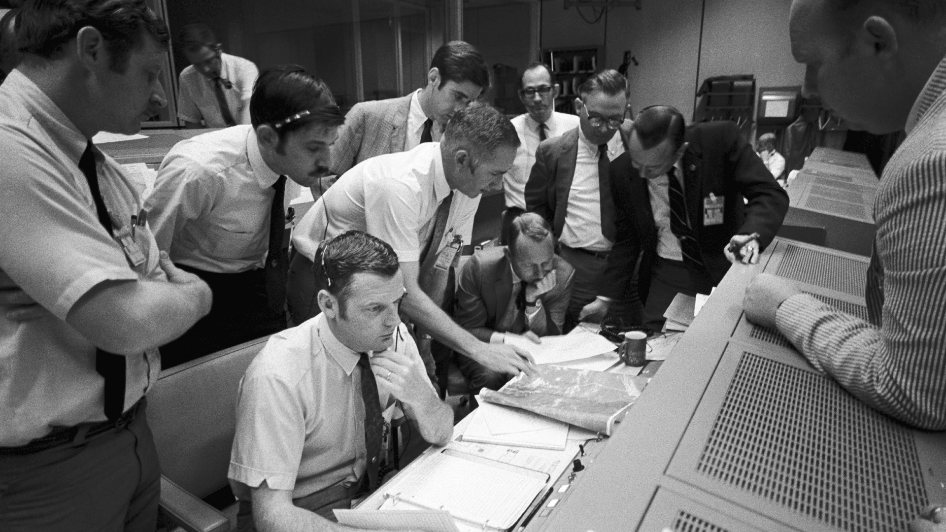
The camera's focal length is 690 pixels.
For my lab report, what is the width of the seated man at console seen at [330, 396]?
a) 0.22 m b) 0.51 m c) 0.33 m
b
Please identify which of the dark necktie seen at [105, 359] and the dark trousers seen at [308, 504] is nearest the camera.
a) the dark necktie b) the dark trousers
a
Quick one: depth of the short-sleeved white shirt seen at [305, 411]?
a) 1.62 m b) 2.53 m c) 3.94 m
a
